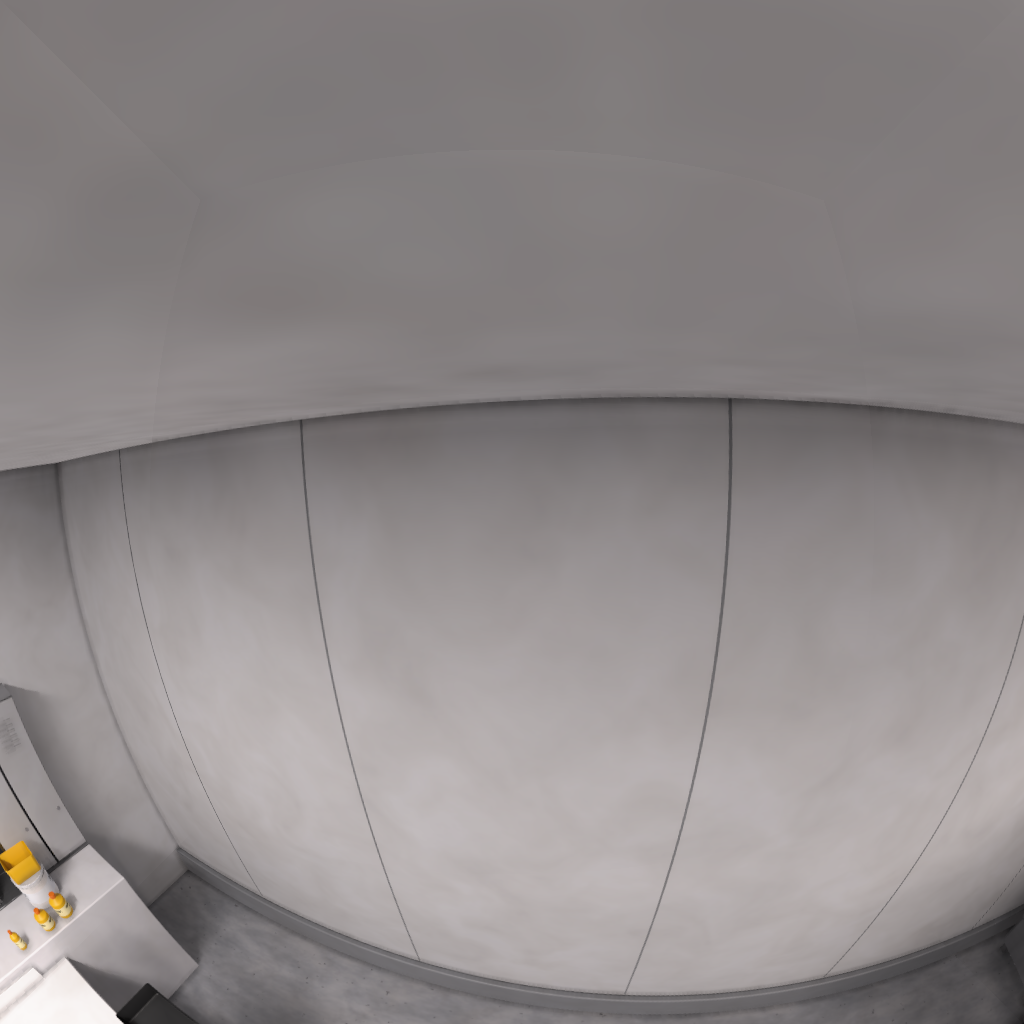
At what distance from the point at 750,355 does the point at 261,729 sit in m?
1.973

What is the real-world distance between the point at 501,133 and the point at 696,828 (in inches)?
65.19

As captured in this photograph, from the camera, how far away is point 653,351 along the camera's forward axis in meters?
0.442

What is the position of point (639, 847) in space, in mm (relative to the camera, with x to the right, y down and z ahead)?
(426, 1121, 1217)

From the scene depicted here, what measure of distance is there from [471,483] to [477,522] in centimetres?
9.9

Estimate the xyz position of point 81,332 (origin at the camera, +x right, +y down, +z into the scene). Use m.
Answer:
(-0.261, -0.109, 0.177)

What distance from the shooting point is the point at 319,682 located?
1.386 metres

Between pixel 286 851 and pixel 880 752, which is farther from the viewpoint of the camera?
pixel 286 851

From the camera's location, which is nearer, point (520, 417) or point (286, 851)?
point (520, 417)

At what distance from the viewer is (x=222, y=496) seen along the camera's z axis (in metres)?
1.361

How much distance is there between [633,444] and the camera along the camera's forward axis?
3.389 ft

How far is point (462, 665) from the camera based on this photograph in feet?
4.056

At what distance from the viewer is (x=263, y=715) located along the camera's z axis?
1504mm

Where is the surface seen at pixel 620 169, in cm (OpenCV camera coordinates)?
(3.4, -10.8, 11.5)

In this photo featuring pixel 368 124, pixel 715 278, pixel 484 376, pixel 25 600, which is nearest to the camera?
pixel 368 124

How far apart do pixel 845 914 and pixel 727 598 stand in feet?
5.951

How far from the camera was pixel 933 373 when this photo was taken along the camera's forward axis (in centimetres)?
37.1

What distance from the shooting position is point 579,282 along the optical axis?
23.4 centimetres

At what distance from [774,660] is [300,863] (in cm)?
236.0

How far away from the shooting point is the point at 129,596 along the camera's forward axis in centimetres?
164.5

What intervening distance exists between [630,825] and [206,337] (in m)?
1.589

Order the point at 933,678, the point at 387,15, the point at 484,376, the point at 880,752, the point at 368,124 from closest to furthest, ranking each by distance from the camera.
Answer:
the point at 387,15 → the point at 368,124 → the point at 484,376 → the point at 933,678 → the point at 880,752

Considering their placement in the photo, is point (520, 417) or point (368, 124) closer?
point (368, 124)
